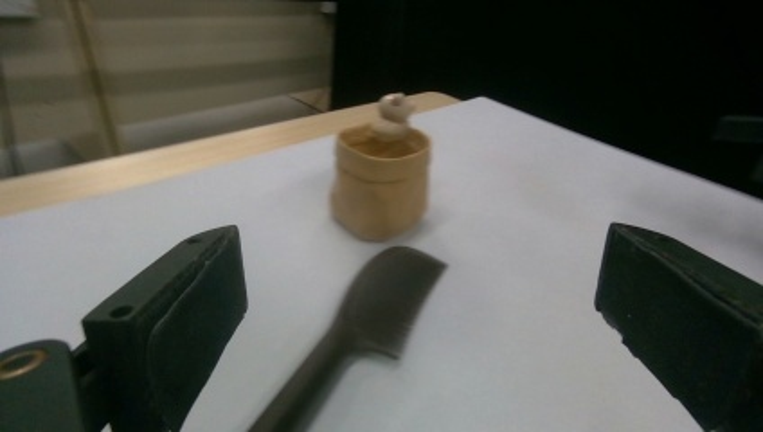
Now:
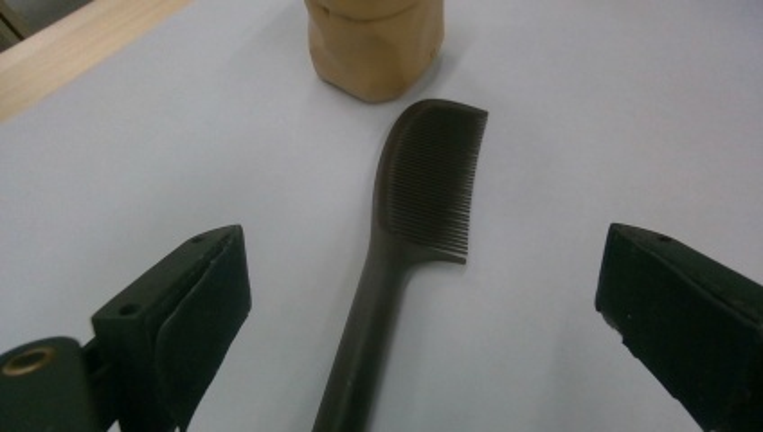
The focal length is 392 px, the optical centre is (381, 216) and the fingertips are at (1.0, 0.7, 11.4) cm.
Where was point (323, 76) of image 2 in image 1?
[333, 215]
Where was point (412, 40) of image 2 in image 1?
[399, 201]
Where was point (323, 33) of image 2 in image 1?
[339, 185]
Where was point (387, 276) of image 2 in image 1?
[334, 350]
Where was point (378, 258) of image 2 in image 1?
[333, 335]
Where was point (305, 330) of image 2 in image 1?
[256, 379]
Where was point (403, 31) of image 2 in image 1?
[394, 194]
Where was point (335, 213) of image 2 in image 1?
[311, 304]
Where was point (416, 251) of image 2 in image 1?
[363, 340]
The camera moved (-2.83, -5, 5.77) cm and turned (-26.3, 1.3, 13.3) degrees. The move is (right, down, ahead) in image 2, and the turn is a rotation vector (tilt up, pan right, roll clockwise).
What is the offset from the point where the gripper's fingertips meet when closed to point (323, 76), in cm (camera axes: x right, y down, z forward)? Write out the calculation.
Match in image 1: (333, 215)
Lens distortion: small
Corrected for the turn = (333, 215) rotated by (26.3, -1.3, -13.3) degrees = (297, 37)
Disparity in y = 37 - 76 = -39 px
Pixels from centre = 37 - 216 = -179 px
Depth = (focal length * move down - pixels from centre * move ahead) / disparity = (392 * (-5) - (-179) * 5.77) / (-39) = (-1960 - (-1032.83)) / (-39) = -927.17 / (-39) = 23.8 cm
Right of the camera = (x - centre x) * depth / focal length = (323 - 381) * 23.8 / 392 = -3.5 cm
Down from the camera = (y - centre y) * depth / focal length = (76 - 216) * 23.8 / 392 = -8.5 cm
From the fingertips = (right, down, depth) - fingertips = (-3.5, -8.5, 23.8) - (1.0, 0.7, 11.4) = (-4.5, -9.2, 12.4) cm
Would closing now pinch that exact spot? no
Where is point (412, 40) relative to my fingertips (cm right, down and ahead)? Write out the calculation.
Match in image 1: (399, 201)
Lens distortion: small
Corrected for the turn = (399, 201) rotated by (26.3, -1.3, -13.3) degrees = (364, 2)
Disparity in x = 364 - 412 = -48 px
Pixels from centre = 364 - 381 = -17 px
Depth = (focal length * move right - pixels from centre * move ahead) / disparity = (392 * (-2.83) - (-17) * 5.77) / (-48) = (-1109.36 - (-98.09)) / (-48) = -1011.27 / (-48) = 21.1 cm
Right of the camera = (x - centre x) * depth / focal length = (412 - 381) * 21.1 / 392 = 1.7 cm
Down from the camera = (y - centre y) * depth / focal length = (40 - 216) * 21.1 / 392 = -9.5 cm
From the fingertips = (right, down, depth) - fingertips = (1.7, -9.5, 21.1) - (1.0, 0.7, 11.4) = (0.7, -10.2, 9.7) cm
Would closing now pinch that exact spot? no
